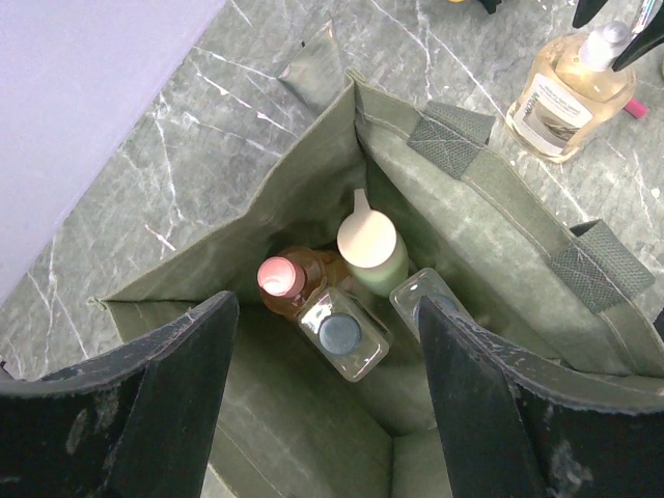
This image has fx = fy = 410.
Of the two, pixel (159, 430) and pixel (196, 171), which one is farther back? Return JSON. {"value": "pixel (196, 171)"}
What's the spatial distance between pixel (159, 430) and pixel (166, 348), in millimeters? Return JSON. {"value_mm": 18}
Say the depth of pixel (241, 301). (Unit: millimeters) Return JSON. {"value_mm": 412}
